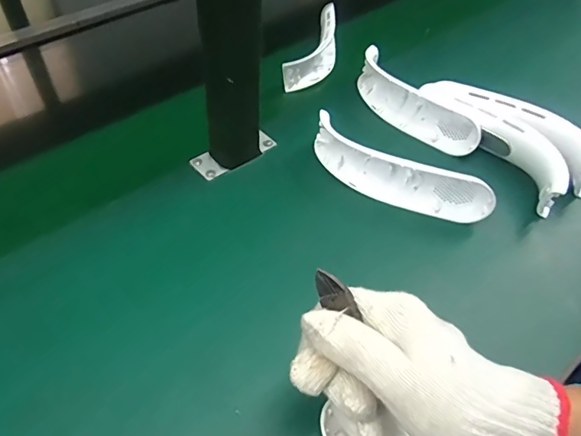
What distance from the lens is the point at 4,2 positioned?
100.5 cm

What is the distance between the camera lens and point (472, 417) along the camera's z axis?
248 millimetres

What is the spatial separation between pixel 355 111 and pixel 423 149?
4.21 inches

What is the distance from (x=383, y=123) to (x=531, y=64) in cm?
50.5

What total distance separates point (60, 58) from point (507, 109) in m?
2.52

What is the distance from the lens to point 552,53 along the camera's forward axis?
88.9 centimetres

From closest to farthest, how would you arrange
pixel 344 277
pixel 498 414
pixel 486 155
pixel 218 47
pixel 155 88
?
pixel 498 414 → pixel 218 47 → pixel 344 277 → pixel 486 155 → pixel 155 88

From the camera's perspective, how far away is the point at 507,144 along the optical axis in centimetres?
51.8

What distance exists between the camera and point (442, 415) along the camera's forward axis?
0.816ft

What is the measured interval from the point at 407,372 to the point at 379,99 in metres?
0.41

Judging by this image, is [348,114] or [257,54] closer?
[257,54]

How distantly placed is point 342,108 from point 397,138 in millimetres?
92

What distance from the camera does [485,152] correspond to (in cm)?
54.3

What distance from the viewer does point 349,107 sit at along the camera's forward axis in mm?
609

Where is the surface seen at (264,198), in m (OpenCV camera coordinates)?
(-0.029, -0.021, 0.482)

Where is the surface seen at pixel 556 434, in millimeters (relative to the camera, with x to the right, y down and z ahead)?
(136, 111, 251)

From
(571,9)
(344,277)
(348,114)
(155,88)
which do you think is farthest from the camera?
(155,88)

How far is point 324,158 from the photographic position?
0.52 m

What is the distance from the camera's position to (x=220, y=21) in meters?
0.40

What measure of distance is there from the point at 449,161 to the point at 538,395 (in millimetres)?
323

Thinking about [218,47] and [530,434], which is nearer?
[530,434]

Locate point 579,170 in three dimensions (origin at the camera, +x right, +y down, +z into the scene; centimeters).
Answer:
(29.4, -4.9, 49.3)

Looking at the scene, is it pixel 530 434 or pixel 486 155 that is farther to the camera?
pixel 486 155
